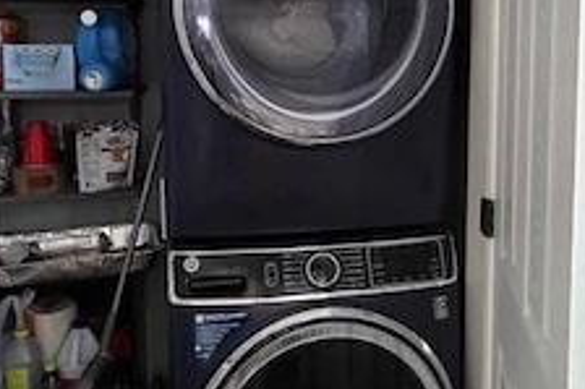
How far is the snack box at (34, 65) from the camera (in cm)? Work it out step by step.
Opposite edges: (2, 68), (75, 68)
Actual size ≈ 21.0 cm
Size in the image = 75 − 2 = 73 px
Focal length ≈ 730 px
Depth = focal length × actual size ÷ size in the image = 730 × 21.0 ÷ 73 = 210.0 cm
